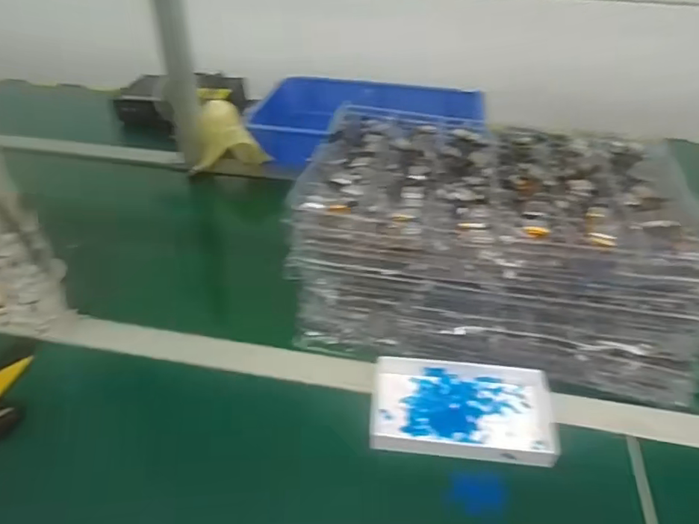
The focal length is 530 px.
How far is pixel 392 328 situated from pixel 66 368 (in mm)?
395

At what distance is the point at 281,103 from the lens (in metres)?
1.088

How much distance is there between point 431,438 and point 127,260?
2.121ft

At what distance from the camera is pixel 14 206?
0.539 m

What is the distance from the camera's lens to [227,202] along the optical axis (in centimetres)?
106.6

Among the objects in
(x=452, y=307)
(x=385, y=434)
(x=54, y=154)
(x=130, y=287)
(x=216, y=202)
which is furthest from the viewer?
(x=216, y=202)

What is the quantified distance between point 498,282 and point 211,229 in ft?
2.214

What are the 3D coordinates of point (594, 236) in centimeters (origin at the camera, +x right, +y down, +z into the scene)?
(25.1, -2.6, 53.8)

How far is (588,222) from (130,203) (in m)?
0.726

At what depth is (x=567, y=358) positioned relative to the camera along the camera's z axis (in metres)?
0.571

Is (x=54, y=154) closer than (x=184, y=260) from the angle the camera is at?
Yes

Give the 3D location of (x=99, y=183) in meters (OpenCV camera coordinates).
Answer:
(-0.402, -0.127, 0.856)

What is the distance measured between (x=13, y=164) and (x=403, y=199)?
525 millimetres

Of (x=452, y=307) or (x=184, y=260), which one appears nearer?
(x=452, y=307)

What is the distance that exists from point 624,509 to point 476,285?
23.9cm

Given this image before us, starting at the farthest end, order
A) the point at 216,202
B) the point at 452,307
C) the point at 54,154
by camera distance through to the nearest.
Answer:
the point at 216,202
the point at 54,154
the point at 452,307

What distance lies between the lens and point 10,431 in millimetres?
581

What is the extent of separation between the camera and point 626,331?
55.6 centimetres

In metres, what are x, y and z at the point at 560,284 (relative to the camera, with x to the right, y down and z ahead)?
(0.225, 0.023, 0.560)

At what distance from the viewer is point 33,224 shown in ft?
1.884

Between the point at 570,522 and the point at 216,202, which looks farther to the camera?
the point at 216,202

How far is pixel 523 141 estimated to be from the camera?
0.715m

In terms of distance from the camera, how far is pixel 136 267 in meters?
0.953
